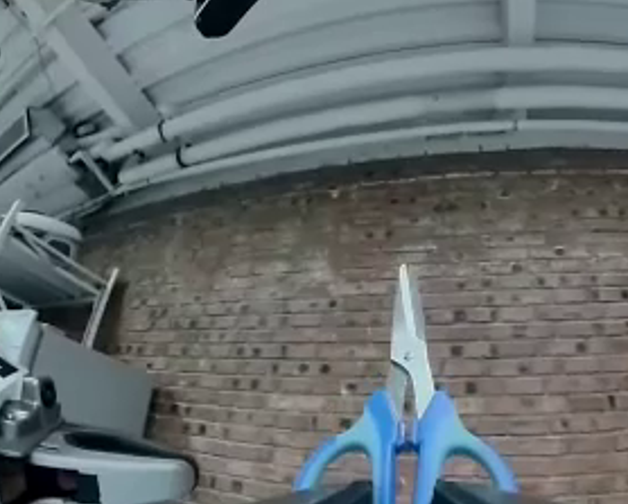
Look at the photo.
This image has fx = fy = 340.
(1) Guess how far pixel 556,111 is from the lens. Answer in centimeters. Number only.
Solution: 118.4
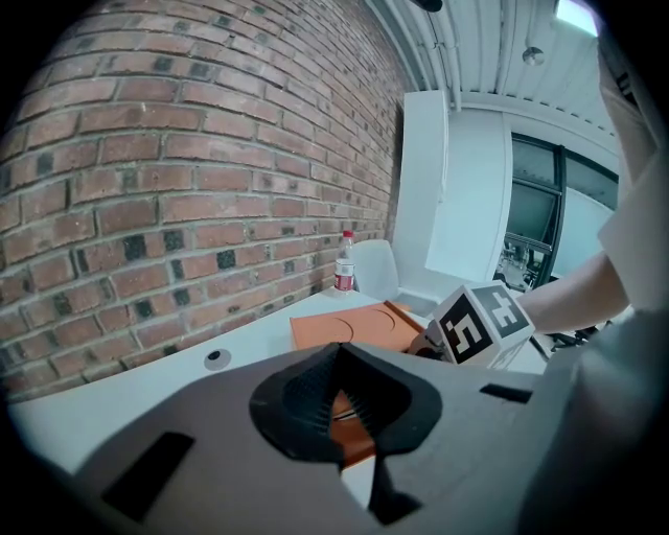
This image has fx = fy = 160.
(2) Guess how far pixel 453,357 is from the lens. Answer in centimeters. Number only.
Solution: 12.5
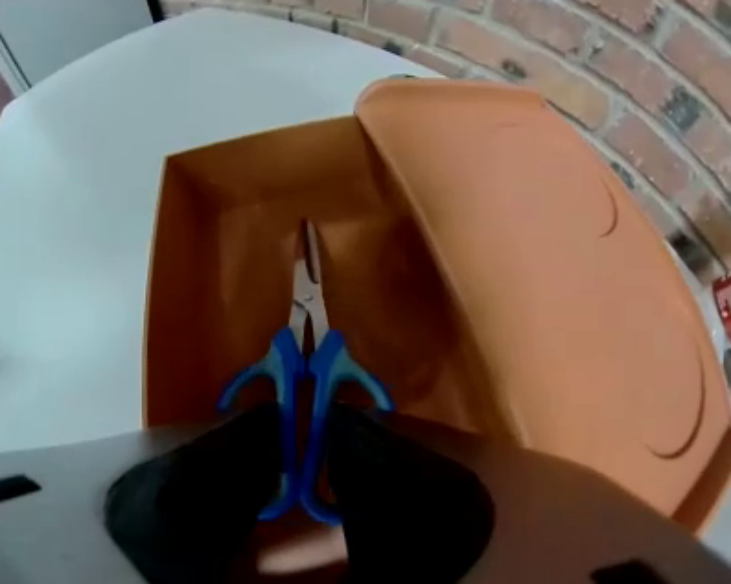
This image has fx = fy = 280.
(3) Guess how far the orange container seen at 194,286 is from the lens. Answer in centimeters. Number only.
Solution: 13.8
